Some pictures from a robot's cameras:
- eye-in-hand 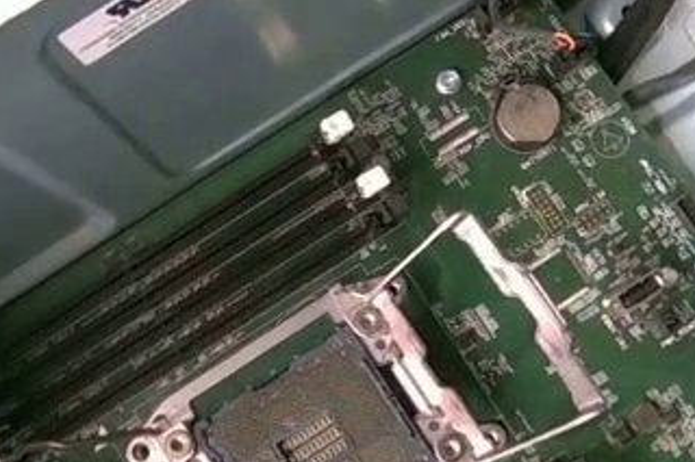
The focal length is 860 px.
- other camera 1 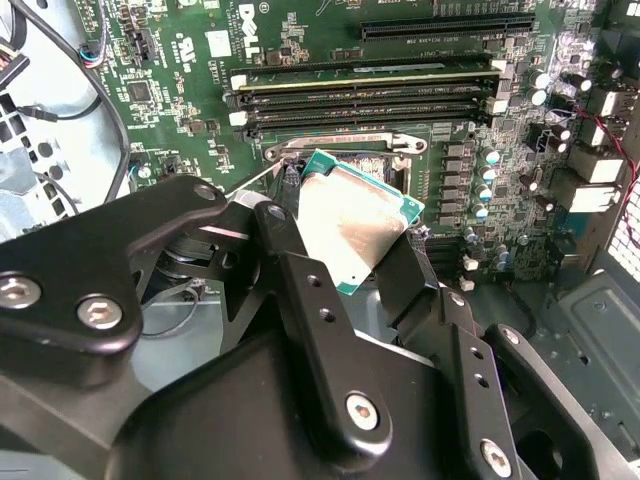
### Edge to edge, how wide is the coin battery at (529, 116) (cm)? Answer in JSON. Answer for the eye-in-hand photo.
{"value_cm": 2.2}

